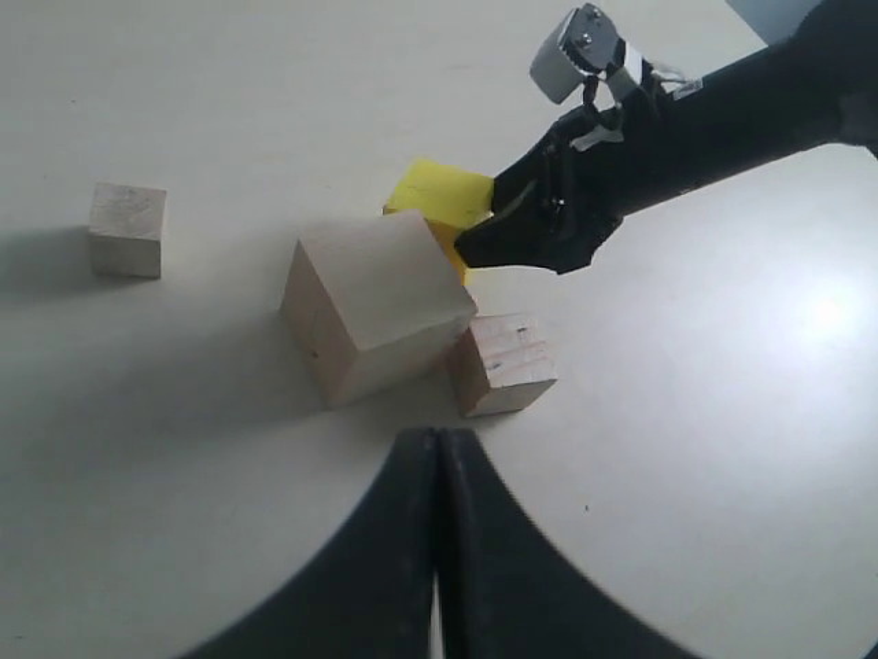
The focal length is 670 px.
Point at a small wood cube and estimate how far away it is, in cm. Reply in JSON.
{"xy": [126, 227], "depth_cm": 39.1}
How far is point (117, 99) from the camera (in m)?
0.488
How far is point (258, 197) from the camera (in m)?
0.482
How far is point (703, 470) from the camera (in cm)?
47.8
